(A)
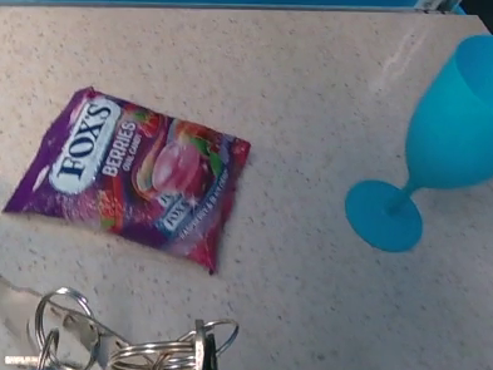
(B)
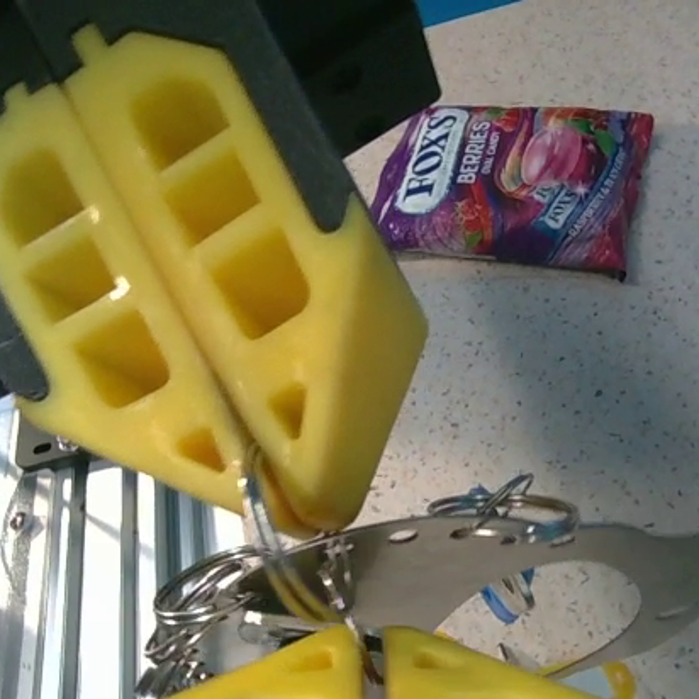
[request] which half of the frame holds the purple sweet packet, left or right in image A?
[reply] Left.
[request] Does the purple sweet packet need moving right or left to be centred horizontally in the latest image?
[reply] Left.
